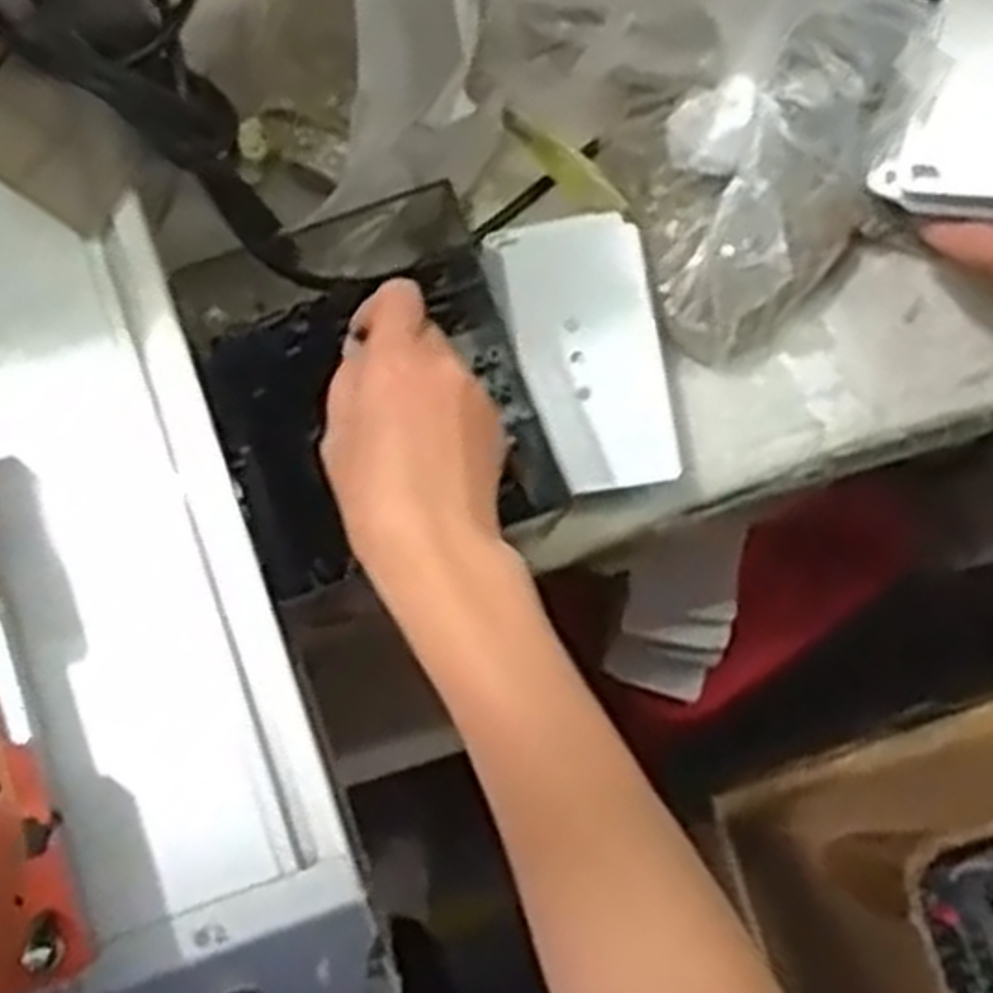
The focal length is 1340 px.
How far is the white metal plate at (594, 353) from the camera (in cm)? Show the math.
Edges: (554, 219), (609, 493)
True size ≈ 14.7 cm
Apparent size = √((609 − 554)² + (493 − 219)²) = 279 px
Distance from the camera = focal length × true size / apparent size = 1340 × 14.7 / 279 = 70.6 cm
